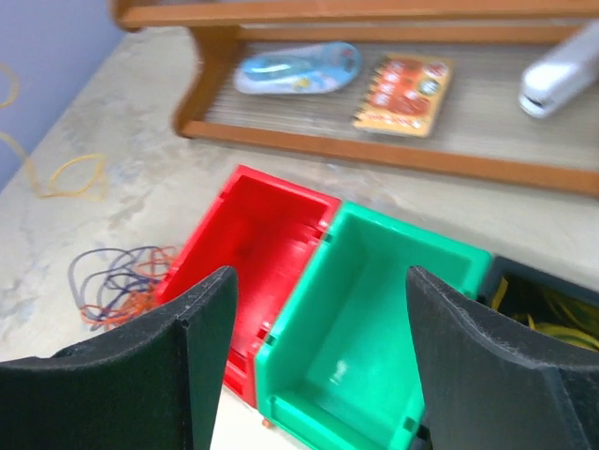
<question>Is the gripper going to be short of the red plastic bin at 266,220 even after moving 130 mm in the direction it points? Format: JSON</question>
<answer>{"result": true}</answer>
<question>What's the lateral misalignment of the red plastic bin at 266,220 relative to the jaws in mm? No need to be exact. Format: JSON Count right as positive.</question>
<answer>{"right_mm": -60}</answer>
